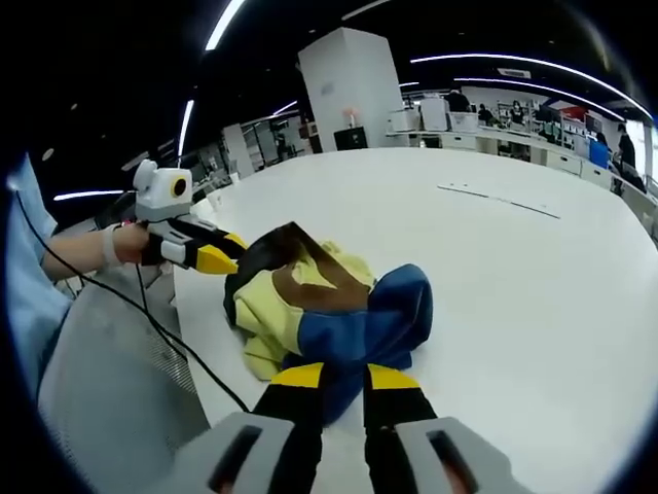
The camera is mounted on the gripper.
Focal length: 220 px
Tell me the distance from the viewpoint to the spot at column 373, row 134. Report lengths in inches. Just the number.
Answer:
93.7
Give me the depth of the spot at column 471, row 211. Report lengths in inches. Just the number.
Answer:
12.8
Depth-wise, which is further back, the spot at column 362, row 184 or the spot at column 263, row 359?
Answer:
spot at column 362, row 184
